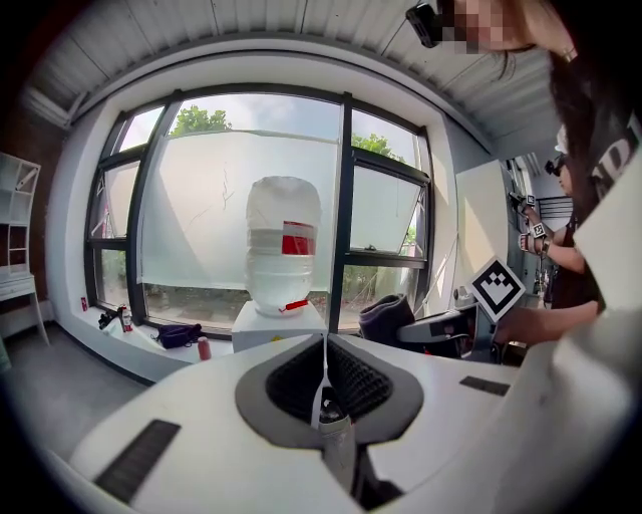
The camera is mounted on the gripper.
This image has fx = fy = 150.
- Point to the dispenser, then give the depth in meters. It may not be in the frame, in which case answer "skip".
- x=276, y=321, 0.469 m
- Tell me the distance from the viewpoint to point x=235, y=262. In meters, please.
- 0.994 m.
- For point x=237, y=330 and point x=328, y=185, which is farther from the camera?
- Point x=328, y=185.
